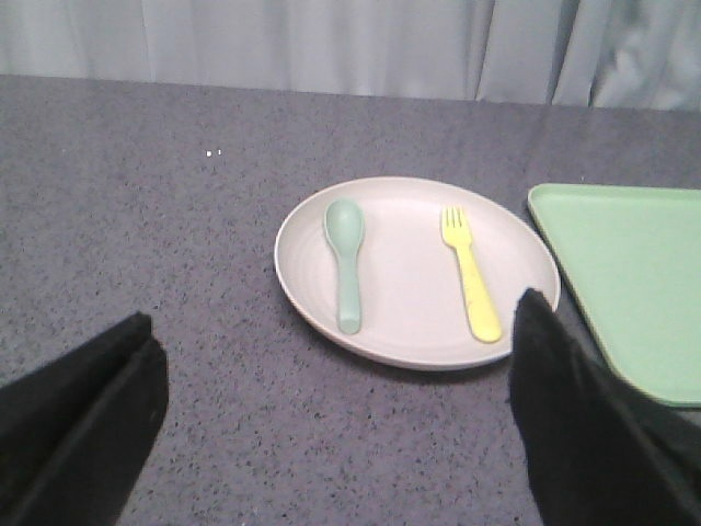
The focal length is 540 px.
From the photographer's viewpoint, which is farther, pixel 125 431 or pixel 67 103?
pixel 67 103

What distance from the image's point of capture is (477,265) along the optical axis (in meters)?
0.448

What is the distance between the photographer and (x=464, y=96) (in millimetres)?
753

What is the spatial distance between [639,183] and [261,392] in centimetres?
48.0

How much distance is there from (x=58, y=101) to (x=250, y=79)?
23.4 cm

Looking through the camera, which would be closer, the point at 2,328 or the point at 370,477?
the point at 370,477

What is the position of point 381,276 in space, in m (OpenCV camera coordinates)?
(0.025, 0.032, 0.448)

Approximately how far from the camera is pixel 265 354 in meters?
0.378

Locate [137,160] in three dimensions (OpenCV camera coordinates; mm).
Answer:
(-224, -82, 564)

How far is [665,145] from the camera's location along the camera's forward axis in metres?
0.683

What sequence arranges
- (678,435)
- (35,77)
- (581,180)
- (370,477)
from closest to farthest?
1. (678,435)
2. (370,477)
3. (581,180)
4. (35,77)

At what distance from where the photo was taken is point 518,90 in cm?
74.7

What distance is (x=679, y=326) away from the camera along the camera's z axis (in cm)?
42.4

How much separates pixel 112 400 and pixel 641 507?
7.5 centimetres

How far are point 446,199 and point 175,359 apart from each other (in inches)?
11.01

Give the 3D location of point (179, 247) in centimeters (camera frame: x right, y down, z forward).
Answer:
(-14.8, 0.7, 46.1)

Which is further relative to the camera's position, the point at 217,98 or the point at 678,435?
the point at 217,98

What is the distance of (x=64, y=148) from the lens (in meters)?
0.571

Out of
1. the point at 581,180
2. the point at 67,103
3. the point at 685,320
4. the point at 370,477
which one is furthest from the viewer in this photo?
the point at 67,103

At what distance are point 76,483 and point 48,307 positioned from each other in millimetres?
374

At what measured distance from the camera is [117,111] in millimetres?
647

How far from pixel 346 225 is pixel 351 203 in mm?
26

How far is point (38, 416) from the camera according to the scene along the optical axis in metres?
0.068
